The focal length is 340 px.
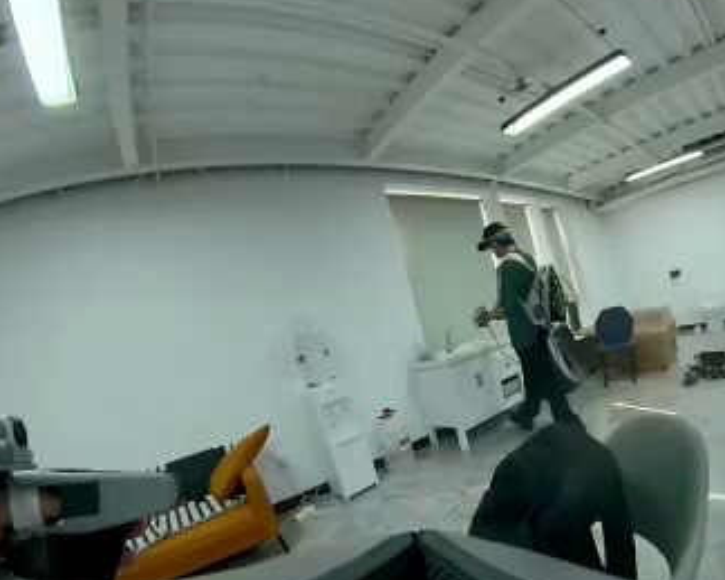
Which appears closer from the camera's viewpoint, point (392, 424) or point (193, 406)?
point (193, 406)

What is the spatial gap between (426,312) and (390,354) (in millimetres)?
674

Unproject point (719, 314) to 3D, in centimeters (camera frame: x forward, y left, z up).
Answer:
(329.0, -501.9, -4.2)

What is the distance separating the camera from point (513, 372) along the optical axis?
9.346 ft

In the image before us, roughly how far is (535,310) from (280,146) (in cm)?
234.4

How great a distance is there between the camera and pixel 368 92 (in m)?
2.523

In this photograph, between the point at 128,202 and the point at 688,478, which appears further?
the point at 128,202

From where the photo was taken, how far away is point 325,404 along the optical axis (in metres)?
2.291

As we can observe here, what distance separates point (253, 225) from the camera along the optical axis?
2.737 meters

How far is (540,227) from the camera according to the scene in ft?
14.702

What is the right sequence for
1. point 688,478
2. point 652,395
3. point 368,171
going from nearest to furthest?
point 688,478, point 652,395, point 368,171

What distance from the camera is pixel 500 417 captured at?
2909 mm

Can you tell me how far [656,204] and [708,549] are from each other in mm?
5299

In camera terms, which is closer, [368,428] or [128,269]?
[128,269]

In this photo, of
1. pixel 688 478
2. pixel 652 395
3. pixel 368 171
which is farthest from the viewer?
pixel 368 171

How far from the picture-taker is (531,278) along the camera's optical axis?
2232 mm

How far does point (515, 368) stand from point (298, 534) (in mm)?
2319

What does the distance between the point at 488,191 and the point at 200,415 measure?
3.950m

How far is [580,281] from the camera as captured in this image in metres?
4.468

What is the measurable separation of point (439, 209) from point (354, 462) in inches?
111.47

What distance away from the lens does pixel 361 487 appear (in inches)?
84.79

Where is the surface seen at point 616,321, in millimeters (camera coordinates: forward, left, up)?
(2916, -2604, -214)

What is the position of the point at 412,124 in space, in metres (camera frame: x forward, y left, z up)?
(3.002, -0.412, 1.501)
